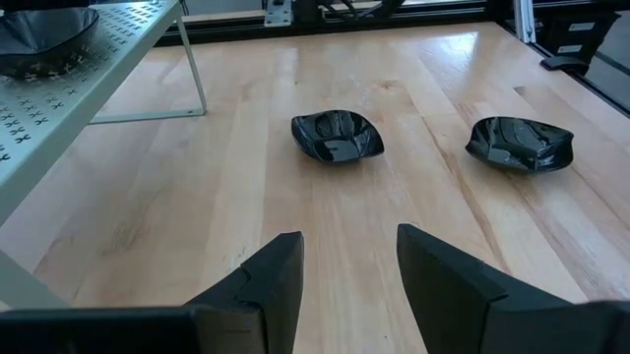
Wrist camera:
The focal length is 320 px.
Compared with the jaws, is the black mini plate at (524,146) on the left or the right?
Right.
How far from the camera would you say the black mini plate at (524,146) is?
Approx. 300 millimetres.
